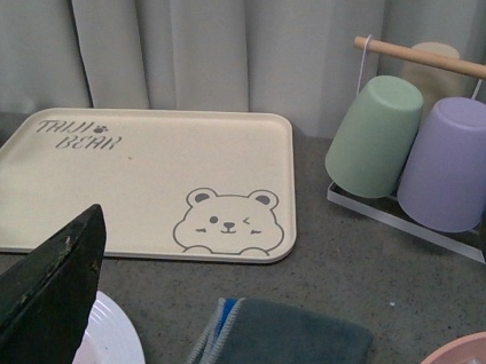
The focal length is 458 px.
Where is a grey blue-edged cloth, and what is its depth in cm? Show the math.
Location: (280, 342)
Edges: (198, 340), (371, 340)
Size in the image = 371 - 198 = 173 px
Actual size ~ 13.7 cm
Distance from the camera = focal length * actual size / size in the image = 458 * 13.7 / 173 = 36.3 cm
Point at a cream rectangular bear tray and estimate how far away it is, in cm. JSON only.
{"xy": [155, 179], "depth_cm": 55.0}
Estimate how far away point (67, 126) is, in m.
0.647
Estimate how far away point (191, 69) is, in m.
0.618
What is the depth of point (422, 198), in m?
0.406
